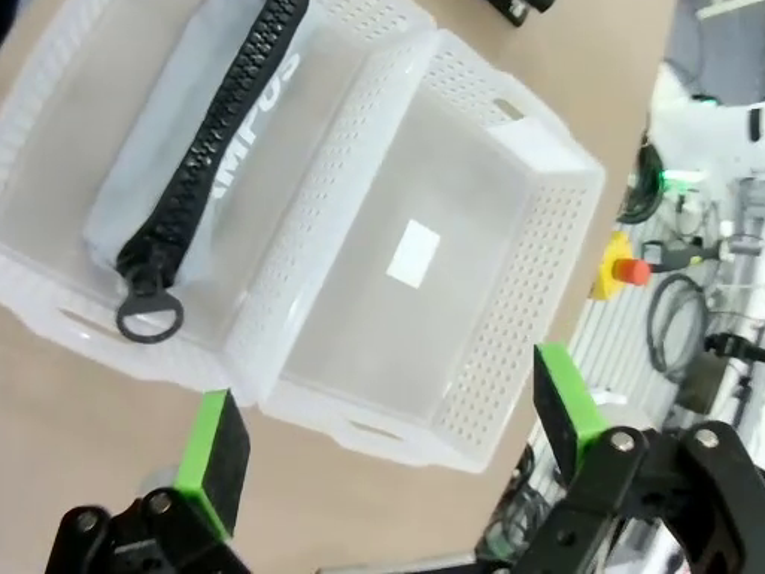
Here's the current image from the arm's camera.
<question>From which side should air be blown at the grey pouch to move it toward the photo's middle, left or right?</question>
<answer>left</answer>
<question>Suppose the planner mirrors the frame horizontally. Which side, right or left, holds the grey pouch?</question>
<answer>right</answer>
